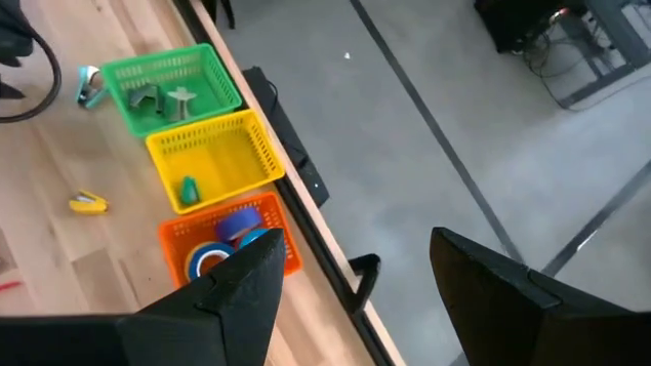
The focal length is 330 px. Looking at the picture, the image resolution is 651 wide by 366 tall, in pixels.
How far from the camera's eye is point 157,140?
442 millimetres

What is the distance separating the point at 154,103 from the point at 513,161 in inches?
83.11

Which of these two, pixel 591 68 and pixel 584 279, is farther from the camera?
pixel 591 68

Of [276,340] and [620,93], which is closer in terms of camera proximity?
[276,340]

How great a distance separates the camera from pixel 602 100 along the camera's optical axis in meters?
2.675

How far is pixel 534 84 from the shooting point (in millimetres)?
2410

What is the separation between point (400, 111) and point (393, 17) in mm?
692

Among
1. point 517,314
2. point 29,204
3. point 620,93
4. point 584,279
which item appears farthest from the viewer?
point 620,93

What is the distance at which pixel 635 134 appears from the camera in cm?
268.9

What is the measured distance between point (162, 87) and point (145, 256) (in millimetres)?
253

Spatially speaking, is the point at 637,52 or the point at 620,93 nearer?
the point at 637,52

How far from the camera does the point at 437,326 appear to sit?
1.484 m

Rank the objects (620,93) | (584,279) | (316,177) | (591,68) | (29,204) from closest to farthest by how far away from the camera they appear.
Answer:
1. (29,204)
2. (316,177)
3. (584,279)
4. (591,68)
5. (620,93)

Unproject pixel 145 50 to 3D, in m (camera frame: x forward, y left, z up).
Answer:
(0.527, 0.285, 0.209)

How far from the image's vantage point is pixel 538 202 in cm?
200.7

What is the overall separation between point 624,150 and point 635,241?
0.783 meters

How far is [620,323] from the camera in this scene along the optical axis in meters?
0.044

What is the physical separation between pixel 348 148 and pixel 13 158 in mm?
1325

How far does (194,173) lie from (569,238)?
7.520ft

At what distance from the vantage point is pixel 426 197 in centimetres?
170.6

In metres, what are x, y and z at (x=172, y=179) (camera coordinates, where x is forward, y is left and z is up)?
(0.474, 0.216, 0.004)

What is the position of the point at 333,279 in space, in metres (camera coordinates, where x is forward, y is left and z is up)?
(0.499, -0.013, -0.145)

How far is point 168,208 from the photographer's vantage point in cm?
46.3
